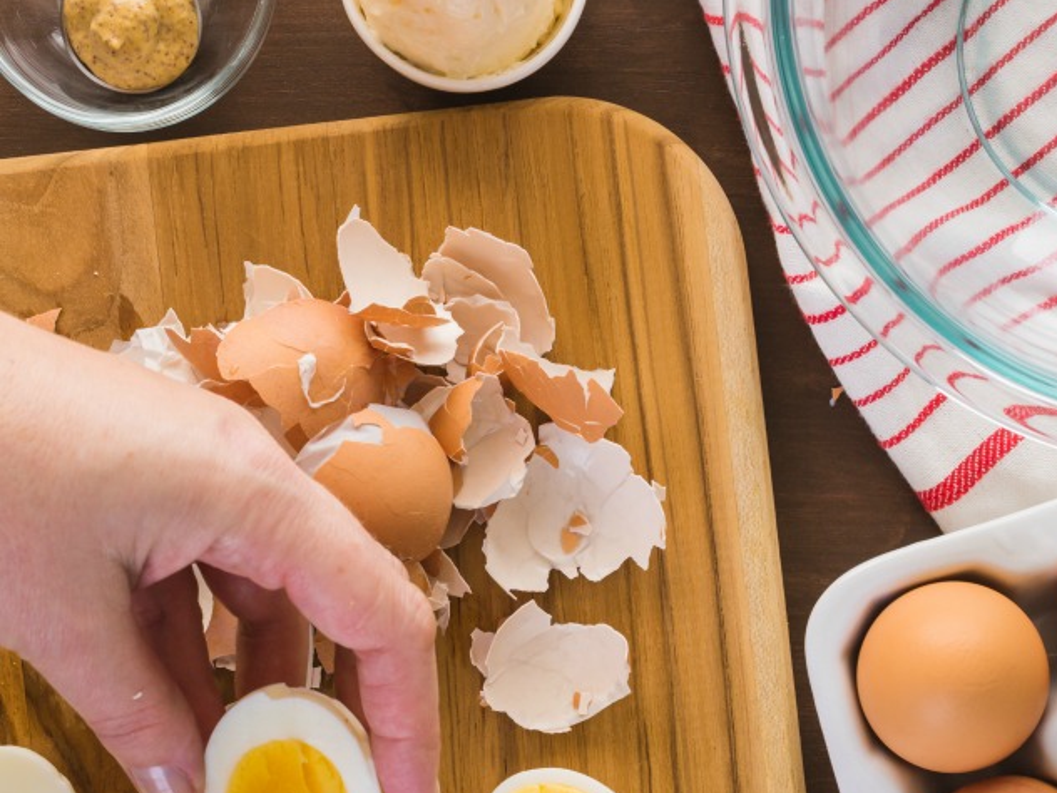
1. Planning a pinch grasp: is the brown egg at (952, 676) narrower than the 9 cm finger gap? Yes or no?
yes
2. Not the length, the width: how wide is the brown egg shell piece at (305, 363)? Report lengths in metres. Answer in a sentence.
The breadth of the brown egg shell piece at (305, 363) is about 0.038 m.
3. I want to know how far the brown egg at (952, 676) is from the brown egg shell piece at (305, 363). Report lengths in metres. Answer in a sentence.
In the real scene, the brown egg at (952, 676) and the brown egg shell piece at (305, 363) are separated by 0.158 m, point to point.
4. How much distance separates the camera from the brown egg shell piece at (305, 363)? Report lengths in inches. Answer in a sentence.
From the viewpoint of this photo, the brown egg shell piece at (305, 363) is 17.7 in away.
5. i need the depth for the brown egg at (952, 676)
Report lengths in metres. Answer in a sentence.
Relative to the camera, the brown egg at (952, 676) sits at a depth of 0.443 m.
